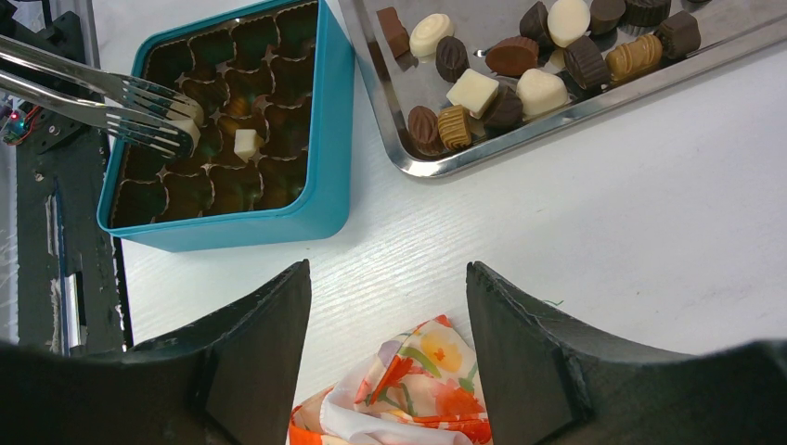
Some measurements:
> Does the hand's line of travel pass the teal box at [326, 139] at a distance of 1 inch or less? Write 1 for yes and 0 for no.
0
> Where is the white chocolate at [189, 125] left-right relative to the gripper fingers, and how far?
left by 5.8 inches
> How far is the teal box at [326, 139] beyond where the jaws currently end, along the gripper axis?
roughly 5.4 inches
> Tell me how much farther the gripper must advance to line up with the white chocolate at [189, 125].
roughly 6.3 inches
